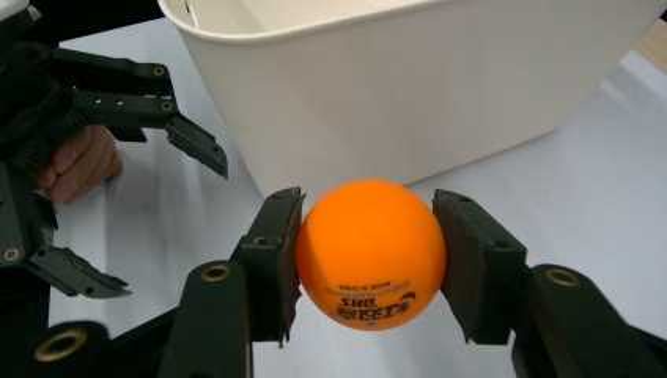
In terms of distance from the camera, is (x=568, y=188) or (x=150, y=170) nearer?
(x=568, y=188)

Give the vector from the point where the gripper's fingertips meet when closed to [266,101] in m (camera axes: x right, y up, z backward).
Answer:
(-0.035, 0.041, -0.021)

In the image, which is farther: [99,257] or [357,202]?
[99,257]

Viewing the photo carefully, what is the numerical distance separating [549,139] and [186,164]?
11.26 inches

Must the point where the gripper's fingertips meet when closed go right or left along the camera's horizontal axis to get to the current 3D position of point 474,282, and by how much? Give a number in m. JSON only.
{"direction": "right", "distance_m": 0.022}

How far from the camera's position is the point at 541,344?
0.061 meters

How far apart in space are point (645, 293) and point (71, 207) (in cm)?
39.0

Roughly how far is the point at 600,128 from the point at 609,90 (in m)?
0.048

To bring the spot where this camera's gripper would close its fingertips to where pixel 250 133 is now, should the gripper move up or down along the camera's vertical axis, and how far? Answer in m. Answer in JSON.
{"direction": "up", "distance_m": 0.032}

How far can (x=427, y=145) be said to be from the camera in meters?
0.203

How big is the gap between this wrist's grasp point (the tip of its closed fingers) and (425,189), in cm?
14.8

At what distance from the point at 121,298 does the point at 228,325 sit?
0.209 meters

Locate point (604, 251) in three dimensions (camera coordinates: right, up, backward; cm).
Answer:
(17.5, -4.0, -21.8)

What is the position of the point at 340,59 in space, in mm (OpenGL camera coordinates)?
(3, 46, -123)

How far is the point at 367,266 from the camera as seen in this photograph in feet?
0.253

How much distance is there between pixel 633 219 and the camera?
0.228 metres

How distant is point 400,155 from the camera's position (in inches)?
8.00

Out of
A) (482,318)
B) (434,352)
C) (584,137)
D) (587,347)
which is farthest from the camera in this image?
(584,137)

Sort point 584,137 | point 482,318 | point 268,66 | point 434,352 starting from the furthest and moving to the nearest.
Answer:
point 584,137 → point 434,352 → point 268,66 → point 482,318

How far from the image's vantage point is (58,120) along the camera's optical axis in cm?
17.5

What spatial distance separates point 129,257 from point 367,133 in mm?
184

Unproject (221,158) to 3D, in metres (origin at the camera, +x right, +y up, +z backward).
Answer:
(-0.062, 0.017, -0.189)

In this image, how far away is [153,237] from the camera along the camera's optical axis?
24.0cm

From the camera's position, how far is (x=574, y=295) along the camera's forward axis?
6.0 centimetres

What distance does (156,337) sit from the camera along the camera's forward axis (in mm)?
63

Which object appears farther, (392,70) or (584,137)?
(584,137)

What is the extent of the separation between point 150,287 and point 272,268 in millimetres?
191
